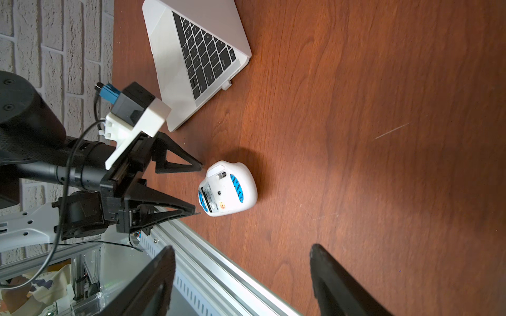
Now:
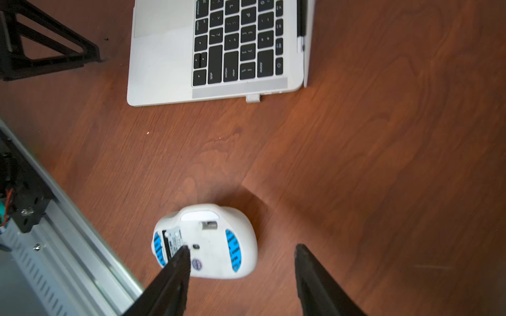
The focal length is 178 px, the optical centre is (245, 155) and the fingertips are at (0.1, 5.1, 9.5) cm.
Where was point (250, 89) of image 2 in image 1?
[222, 81]
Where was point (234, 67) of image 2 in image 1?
[210, 73]
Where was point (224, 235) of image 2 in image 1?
[230, 178]
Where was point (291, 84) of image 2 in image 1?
[242, 61]
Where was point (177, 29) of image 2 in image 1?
[178, 72]
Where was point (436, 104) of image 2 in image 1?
[342, 5]
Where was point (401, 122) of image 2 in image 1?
[323, 35]
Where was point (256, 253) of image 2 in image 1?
[254, 185]
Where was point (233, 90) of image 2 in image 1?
[214, 88]
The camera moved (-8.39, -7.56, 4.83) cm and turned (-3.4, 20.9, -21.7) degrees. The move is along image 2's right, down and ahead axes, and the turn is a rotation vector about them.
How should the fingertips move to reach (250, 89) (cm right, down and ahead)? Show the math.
In image 1: (222, 81)
Lens distortion: small
With the camera's turn undone = (222, 81) rotated by (3.4, -20.9, 21.7) degrees = (186, 44)
Parallax in x = 186 - 250 = -64 px
Pixels from centre = 186 - 245 = -59 px
Depth = (focal length × move right - pixels from centre × move ahead) / parallax = (178 × (-8.39) - (-59) × 4.83) / (-64) = (-1493.42 - (-284.97)) / (-64) = -1208.45 / (-64) = 18.9 cm
Right of the camera ≈ 0.5 cm
Down from the camera ≈ -6.5 cm
From the fingertips = (right, down, depth) - fingertips = (0.5, -6.5, 18.9) - (0.1, 5.1, 9.5) = (0.4, -11.6, 9.4) cm
Would the fingertips close on that exact spot? no
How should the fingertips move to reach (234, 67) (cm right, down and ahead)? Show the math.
In image 1: (210, 73)
Lens distortion: small
With the camera's turn undone = (210, 73) rotated by (3.4, -20.9, 21.7) degrees = (176, 28)
Parallax in x = 176 - 234 = -58 px
Pixels from centre = 176 - 245 = -69 px
Depth = (focal length × move right - pixels from centre × move ahead) / parallax = (178 × (-8.39) - (-69) × 4.83) / (-58) = (-1493.42 - (-333.27)) / (-58) = -1160.15 / (-58) = 20.0 cm
Right of the camera ≈ -1.3 cm
Down from the camera ≈ -9.2 cm
From the fingertips = (right, down, depth) - fingertips = (-1.3, -9.2, 20.0) - (0.1, 5.1, 9.5) = (-1.4, -14.3, 10.5) cm
Would the fingertips close on that exact spot? no
